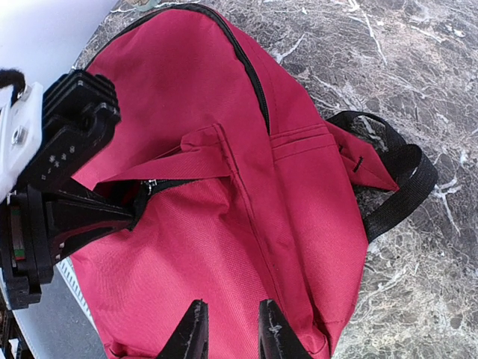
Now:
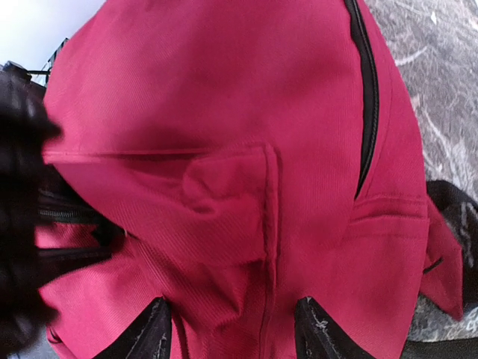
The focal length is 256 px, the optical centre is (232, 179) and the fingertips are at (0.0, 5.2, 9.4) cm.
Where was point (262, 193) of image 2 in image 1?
[218, 144]
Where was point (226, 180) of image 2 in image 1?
[200, 140]
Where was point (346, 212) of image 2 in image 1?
[265, 141]
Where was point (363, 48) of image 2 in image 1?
[244, 60]
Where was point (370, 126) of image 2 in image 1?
[260, 97]
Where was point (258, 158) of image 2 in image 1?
[211, 128]
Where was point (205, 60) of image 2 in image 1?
[167, 98]
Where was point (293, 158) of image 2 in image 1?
[228, 124]
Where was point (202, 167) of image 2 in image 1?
[188, 138]
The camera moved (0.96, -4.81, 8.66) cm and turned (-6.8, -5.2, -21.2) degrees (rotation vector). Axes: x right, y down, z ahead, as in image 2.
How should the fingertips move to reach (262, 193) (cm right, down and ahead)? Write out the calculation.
Match in image 1: (218, 144)
Lens distortion: small
Corrected for the turn = (218, 144) rotated by (6.8, 5.2, 21.2) degrees = (260, 115)
Disparity in y = 115 - 193 = -78 px
Pixels from centre = 115 - 179 = -64 px
Depth = (focal length * move down - pixels from centre * move ahead) / disparity = (256 * (-4.81) - (-64) * 8.66) / (-78) = (-1231.36 - (-554.24)) / (-78) = -677.12 / (-78) = 8.7 cm
Right of the camera = (x - centre x) * depth / focal length = (262 - 232) * 8.7 / 256 = 1.0 cm
Down from the camera = (y - centre y) * depth / focal length = (193 - 179) * 8.7 / 256 = 0.5 cm
Offset = (right, down, depth) - fingertips = (1.0, 0.5, 8.7) - (0.0, 5.2, 9.4) = (1.0, -4.7, -0.7) cm
Is that point where the fingertips would close? no
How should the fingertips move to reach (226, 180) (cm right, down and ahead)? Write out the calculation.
Match in image 1: (200, 140)
Lens distortion: small
Corrected for the turn = (200, 140) rotated by (6.8, 5.2, 21.2) degrees = (245, 104)
Disparity in y = 104 - 180 = -76 px
Pixels from centre = 104 - 179 = -75 px
Depth = (focal length * move down - pixels from centre * move ahead) / disparity = (256 * (-4.81) - (-75) * 8.66) / (-76) = (-1231.36 - (-649.5)) / (-76) = -581.86 / (-76) = 7.7 cm
Right of the camera = (x - centre x) * depth / focal length = (226 - 232) * 7.7 / 256 = -0.2 cm
Down from the camera = (y - centre y) * depth / focal length = (180 - 179) * 7.7 / 256 = 0.0 cm
Offset = (right, down, depth) - fingertips = (-0.2, 0.0, 7.7) - (0.0, 5.2, 9.4) = (-0.2, -5.2, -1.7) cm
Is that point where the fingertips would close? no
